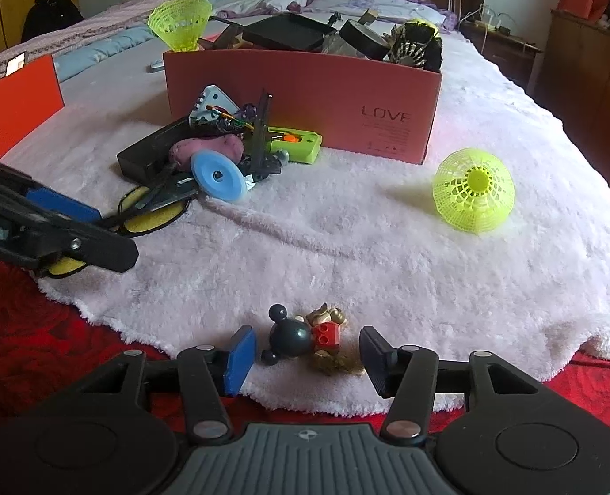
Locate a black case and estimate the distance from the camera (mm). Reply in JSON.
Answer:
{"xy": [150, 150], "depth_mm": 266}

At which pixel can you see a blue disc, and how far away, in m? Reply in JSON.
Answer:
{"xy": [218, 177], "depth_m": 0.247}

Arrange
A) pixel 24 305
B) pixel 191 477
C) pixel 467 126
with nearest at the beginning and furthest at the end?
pixel 191 477, pixel 24 305, pixel 467 126

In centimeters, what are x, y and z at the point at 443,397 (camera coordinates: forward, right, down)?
(13.7, 6.7, 7.2)

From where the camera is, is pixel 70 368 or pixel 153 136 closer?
pixel 70 368

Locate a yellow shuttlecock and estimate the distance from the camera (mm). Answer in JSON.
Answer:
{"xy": [473, 194], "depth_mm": 250}

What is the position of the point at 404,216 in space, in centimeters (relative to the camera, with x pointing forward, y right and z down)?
(23.8, 7.4, -2.3)

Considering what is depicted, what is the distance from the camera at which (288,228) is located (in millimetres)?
223

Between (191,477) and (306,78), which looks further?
(306,78)

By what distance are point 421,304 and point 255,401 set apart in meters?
0.108

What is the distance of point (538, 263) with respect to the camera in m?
0.205

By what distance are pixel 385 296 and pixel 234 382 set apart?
11.4 cm

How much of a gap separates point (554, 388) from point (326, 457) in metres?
0.180

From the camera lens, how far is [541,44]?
134.0 centimetres

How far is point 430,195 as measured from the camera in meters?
0.258

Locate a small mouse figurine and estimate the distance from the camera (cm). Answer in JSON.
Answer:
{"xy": [299, 336], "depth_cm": 15.3}

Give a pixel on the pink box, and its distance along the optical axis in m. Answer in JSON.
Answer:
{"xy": [304, 93], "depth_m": 0.277}

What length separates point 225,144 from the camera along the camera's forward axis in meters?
0.244

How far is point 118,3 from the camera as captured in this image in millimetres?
1459

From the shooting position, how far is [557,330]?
16.1cm

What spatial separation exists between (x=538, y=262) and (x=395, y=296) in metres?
0.127

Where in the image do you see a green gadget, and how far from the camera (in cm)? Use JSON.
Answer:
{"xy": [296, 145], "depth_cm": 28.3}

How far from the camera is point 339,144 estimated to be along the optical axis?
0.997ft
